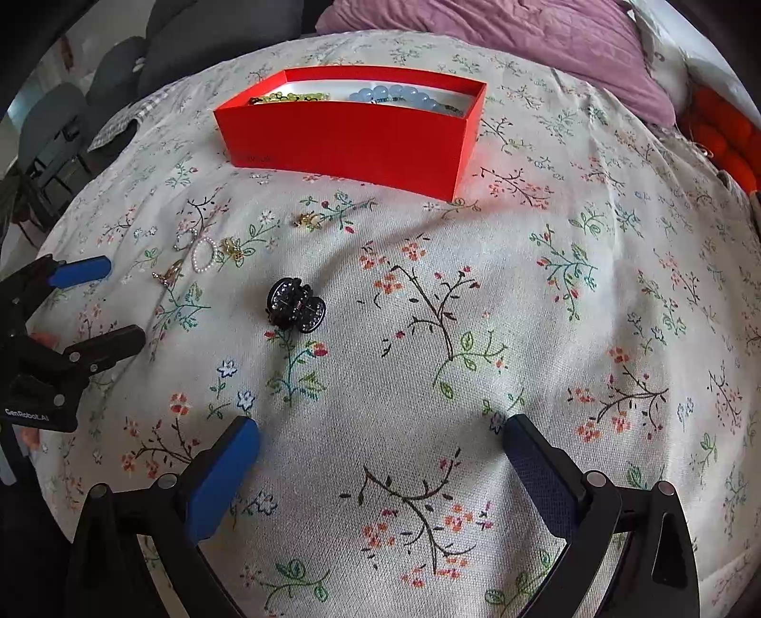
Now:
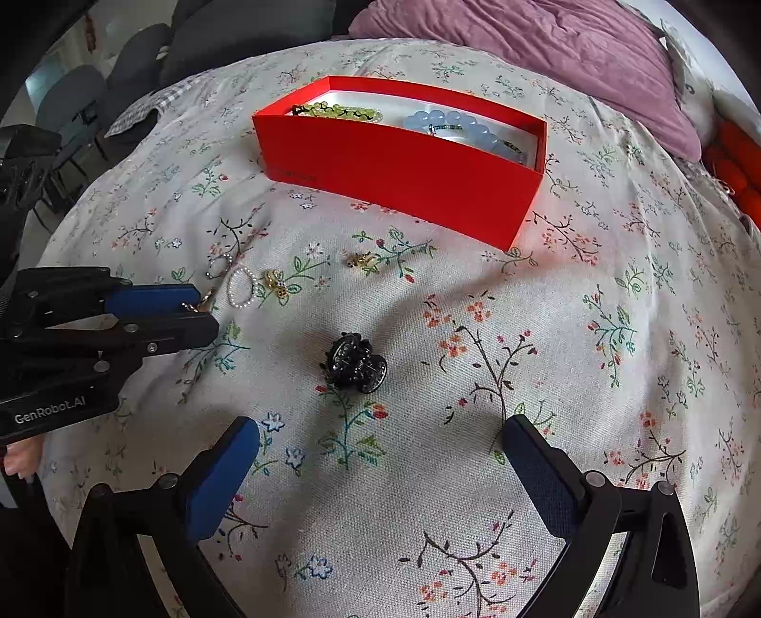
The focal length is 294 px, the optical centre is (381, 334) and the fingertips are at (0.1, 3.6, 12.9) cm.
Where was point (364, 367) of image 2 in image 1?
[302, 307]
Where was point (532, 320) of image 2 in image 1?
[471, 257]
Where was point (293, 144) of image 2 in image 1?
[251, 131]
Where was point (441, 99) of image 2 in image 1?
[385, 76]
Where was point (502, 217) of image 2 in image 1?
[439, 169]
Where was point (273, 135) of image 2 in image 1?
[233, 125]
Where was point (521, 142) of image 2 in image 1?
[460, 103]
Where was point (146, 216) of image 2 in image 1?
[127, 212]
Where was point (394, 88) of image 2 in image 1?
[342, 72]
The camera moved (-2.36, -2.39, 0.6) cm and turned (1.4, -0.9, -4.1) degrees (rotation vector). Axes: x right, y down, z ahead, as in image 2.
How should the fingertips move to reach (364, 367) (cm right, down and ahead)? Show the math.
In image 1: (302, 307)
Lens distortion: small
With the camera's turn undone = (302, 307) rotated by (-1.4, 0.9, 4.1) degrees = (309, 309)
Shift in y = 309 - 367 = -58 px
Pixels from centre = 309 - 334 = -25 px
Depth = (focal length * move down - pixels from centre * move ahead) / shift = (294 * (-2.39) - (-25) * 0.6) / (-58) = (-702.66 - (-15)) / (-58) = -687.66 / (-58) = 11.9 cm
Right of the camera = (x - centre x) * depth / focal length = (364 - 381) * 11.9 / 294 = -0.7 cm
Down from the camera = (y - centre y) * depth / focal length = (367 - 334) * 11.9 / 294 = 1.3 cm
Offset = (right, down, depth) - fingertips = (-0.7, 1.3, 11.9) - (0.1, 3.6, 12.9) = (-0.8, -2.3, -1.0) cm
Between the fingers? no
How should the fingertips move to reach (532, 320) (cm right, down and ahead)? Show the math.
In image 1: (471, 257)
Lens distortion: too large to triangulate
Estimated depth ≈ 12.7 cm
Right of the camera ≈ 7.2 cm
Down from the camera ≈ -0.7 cm
Offset = (right, down, depth) - fingertips = (7.2, -0.7, 12.7) - (0.1, 3.6, 12.9) = (7.1, -4.3, -0.2) cm
Between the fingers? no
